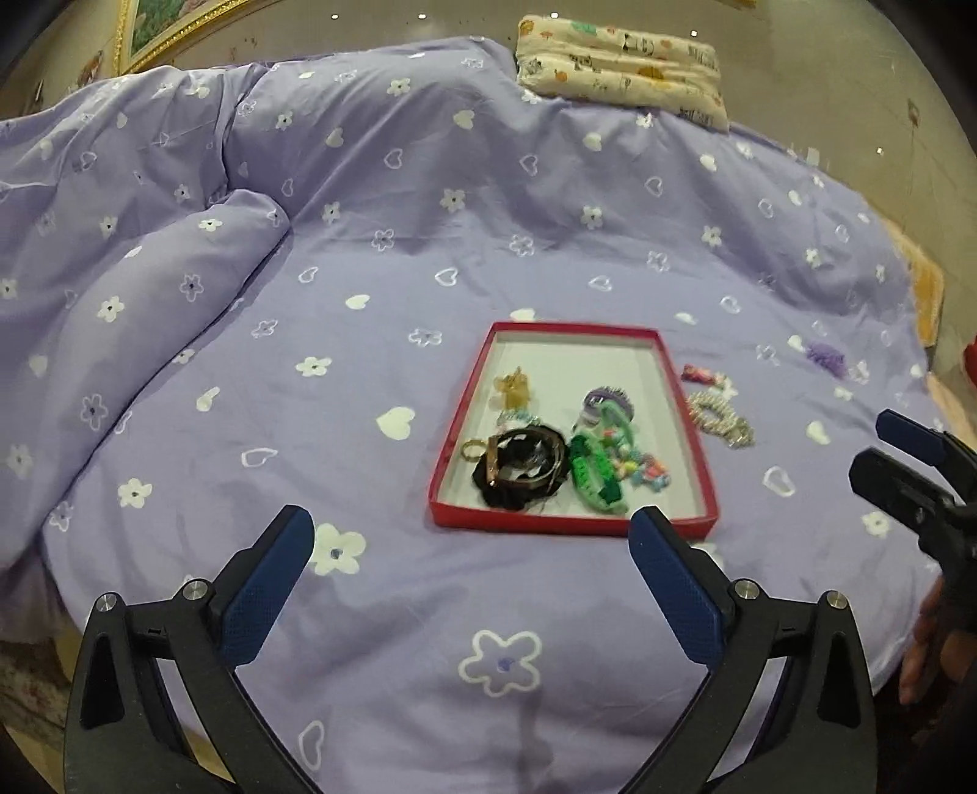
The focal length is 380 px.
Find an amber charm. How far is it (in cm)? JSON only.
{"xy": [513, 385], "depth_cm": 37.1}
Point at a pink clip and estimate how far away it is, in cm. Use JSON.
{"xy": [700, 374], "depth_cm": 38.8}
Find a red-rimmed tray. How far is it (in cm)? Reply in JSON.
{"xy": [690, 428], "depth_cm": 29.5}
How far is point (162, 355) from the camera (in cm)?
40.3
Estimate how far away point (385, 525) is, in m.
0.261
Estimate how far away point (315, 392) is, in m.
0.387
